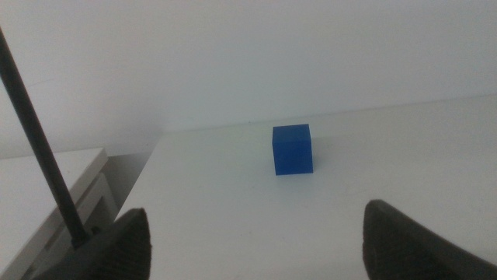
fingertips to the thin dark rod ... 39.8 centimetres
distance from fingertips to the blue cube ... 34.2 centimetres
